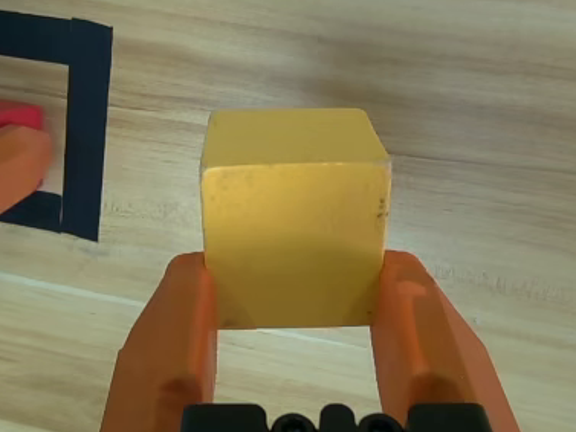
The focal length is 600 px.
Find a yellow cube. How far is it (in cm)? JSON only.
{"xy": [294, 177], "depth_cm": 12.5}
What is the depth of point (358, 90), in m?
0.26
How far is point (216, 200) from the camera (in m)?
0.13
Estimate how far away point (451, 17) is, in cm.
24.3
